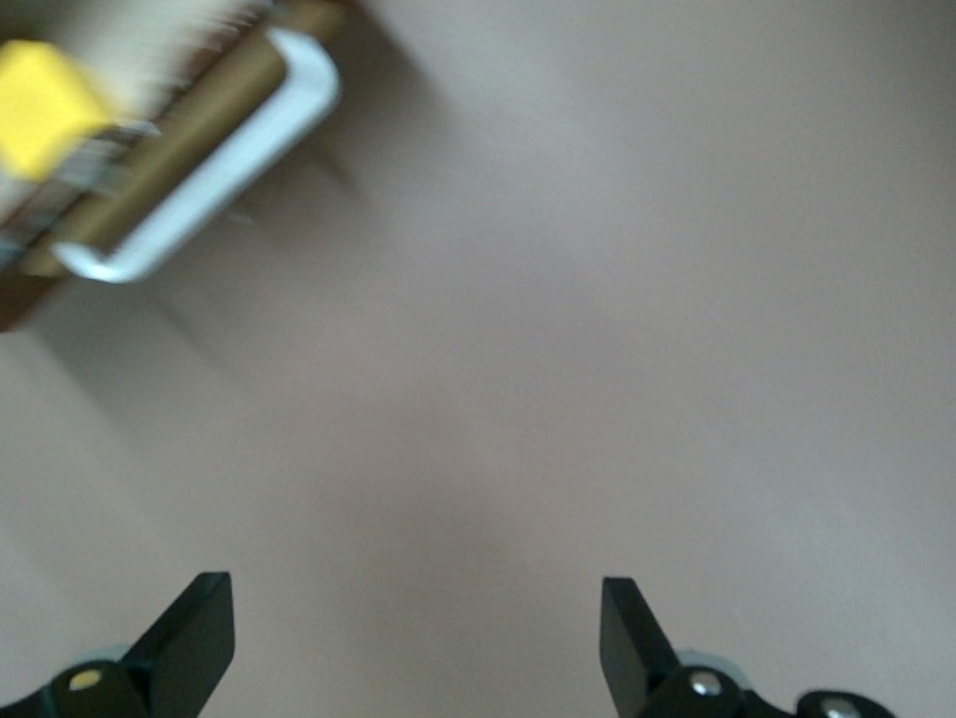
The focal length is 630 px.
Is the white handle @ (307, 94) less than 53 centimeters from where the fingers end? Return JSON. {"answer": true}
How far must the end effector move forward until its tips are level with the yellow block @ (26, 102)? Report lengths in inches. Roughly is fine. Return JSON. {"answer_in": 6}
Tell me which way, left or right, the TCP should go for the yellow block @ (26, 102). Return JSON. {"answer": "left"}
